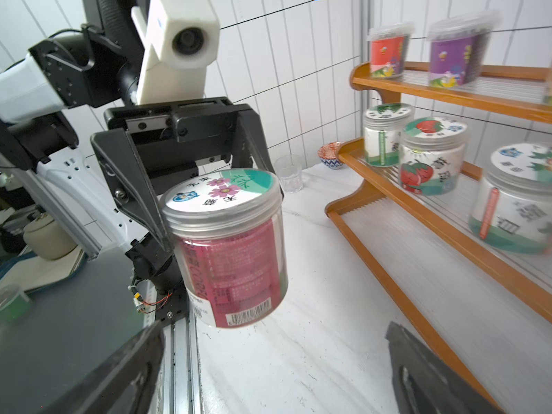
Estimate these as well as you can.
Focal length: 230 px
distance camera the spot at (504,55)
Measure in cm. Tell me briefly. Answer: The spot at (504,55) sits about 46 cm away.
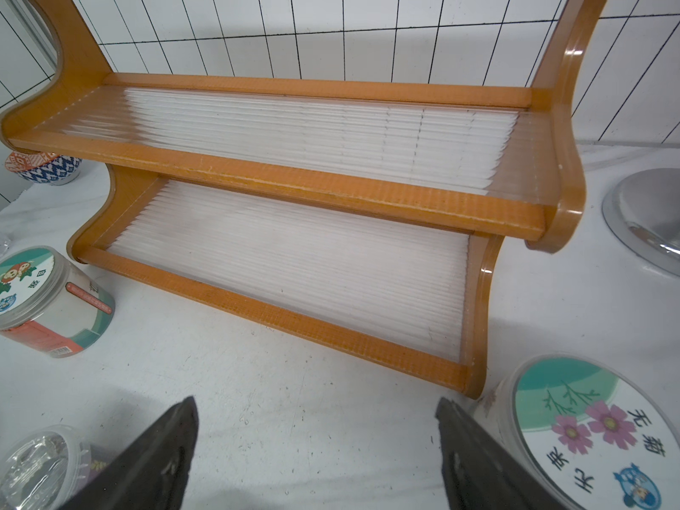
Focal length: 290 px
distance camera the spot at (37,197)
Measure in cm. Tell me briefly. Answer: The spot at (37,197) sits about 47 cm away.
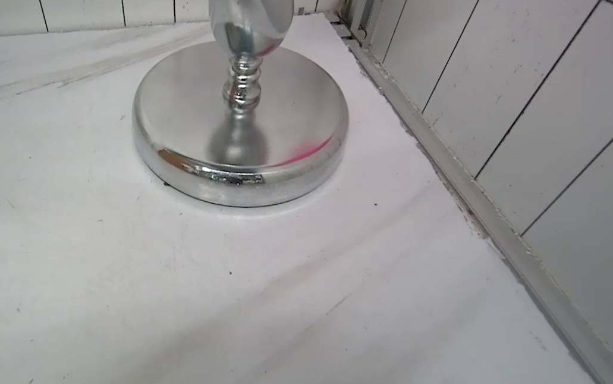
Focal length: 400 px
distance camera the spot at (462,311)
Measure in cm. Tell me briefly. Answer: The spot at (462,311) sits about 23 cm away.
